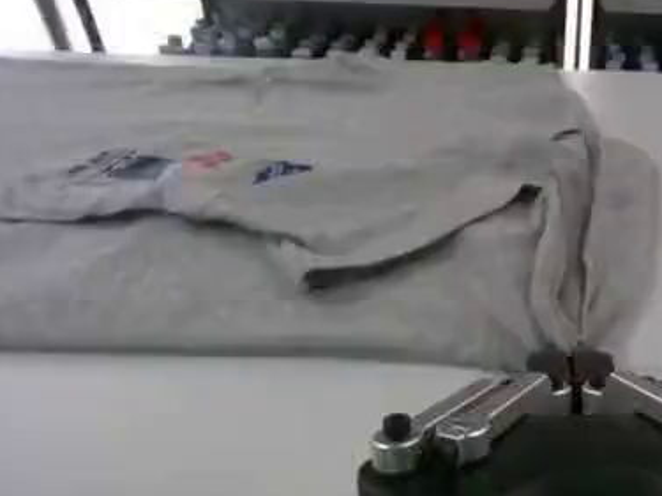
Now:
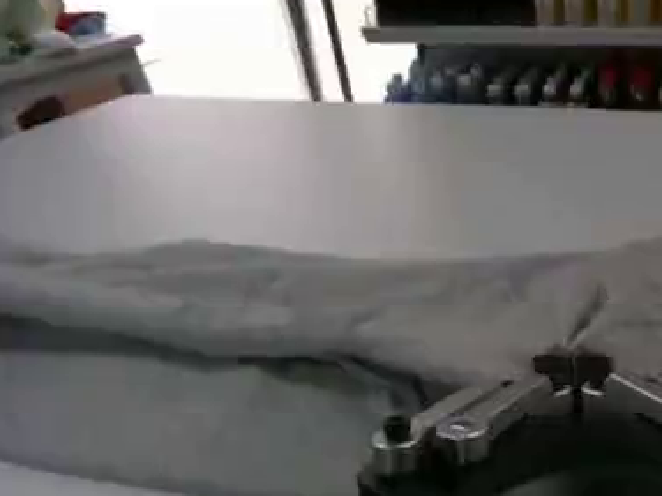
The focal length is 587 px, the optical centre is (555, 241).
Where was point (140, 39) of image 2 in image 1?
out of view
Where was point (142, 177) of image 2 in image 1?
out of view
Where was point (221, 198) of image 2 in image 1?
out of view
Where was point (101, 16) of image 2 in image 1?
out of view
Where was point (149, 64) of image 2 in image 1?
out of view
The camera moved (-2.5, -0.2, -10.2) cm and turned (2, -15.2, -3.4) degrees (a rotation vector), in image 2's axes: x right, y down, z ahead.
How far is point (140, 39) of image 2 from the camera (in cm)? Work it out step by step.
In image 1: out of view, so can't triangulate
Depth by eye ≈ 126.8 cm
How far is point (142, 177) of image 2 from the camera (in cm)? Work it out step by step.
In image 1: out of view, so can't triangulate
Depth by eye ≈ 57.1 cm
